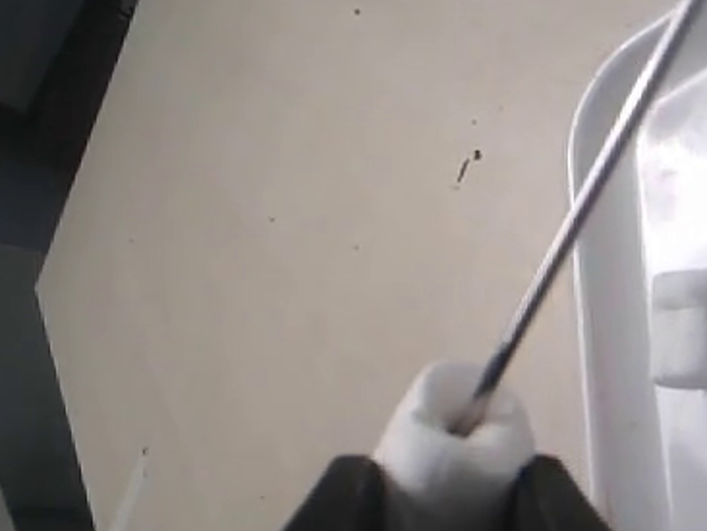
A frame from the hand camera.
How far away does the point at x=396, y=95 sit from the point where this was shot? No need to be exact. Tell me briefly.
Answer:
Depth: 0.37m.
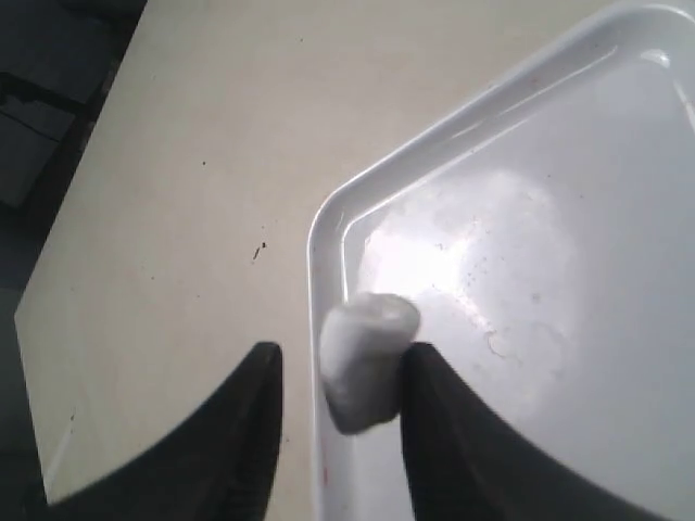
How far away does the point at x=409, y=417 sit from the point where this was shot? No need to be exact. Tell me briefly.
Answer:
Depth: 0.11m.
